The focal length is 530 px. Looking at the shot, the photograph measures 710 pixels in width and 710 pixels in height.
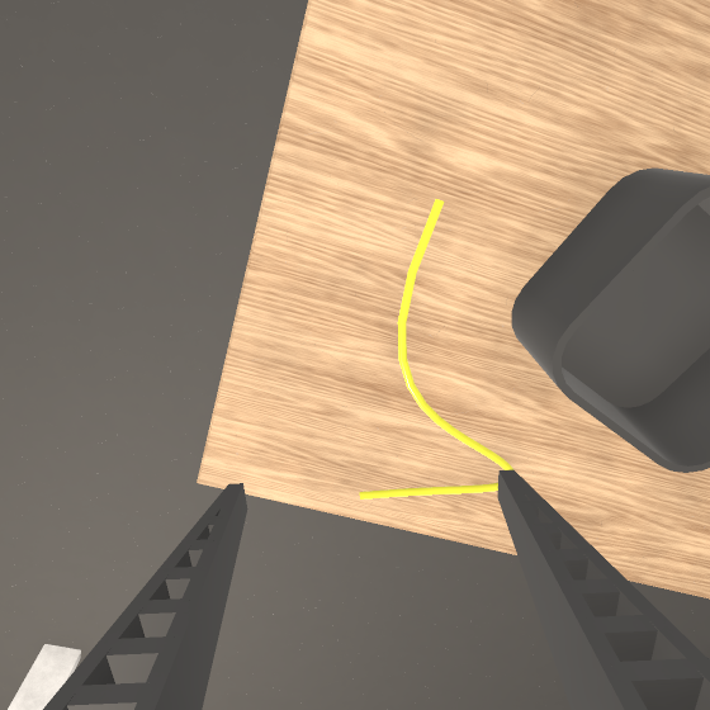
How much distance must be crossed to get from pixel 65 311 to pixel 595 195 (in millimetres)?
1135

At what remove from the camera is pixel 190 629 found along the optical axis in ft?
0.336

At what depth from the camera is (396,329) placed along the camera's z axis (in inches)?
14.65

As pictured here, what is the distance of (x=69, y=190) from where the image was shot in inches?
41.62

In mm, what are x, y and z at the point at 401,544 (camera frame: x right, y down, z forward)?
(127, 518, 1444)

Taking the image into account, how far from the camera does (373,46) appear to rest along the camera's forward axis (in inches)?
11.93

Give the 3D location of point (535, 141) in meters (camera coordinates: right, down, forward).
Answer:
(0.111, -0.132, 0.326)

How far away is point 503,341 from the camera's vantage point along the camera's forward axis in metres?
0.378

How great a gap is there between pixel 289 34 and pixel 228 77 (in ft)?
0.446

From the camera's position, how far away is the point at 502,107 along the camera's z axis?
0.318 metres

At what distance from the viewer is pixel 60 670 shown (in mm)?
1498

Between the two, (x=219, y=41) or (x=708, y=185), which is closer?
(x=708, y=185)

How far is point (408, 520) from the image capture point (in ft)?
1.443

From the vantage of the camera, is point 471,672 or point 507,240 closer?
point 507,240

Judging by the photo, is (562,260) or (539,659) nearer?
(562,260)

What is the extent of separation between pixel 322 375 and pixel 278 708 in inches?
68.54

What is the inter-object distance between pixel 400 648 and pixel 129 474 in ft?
3.147

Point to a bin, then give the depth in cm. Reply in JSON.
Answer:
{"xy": [638, 322], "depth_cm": 37.2}
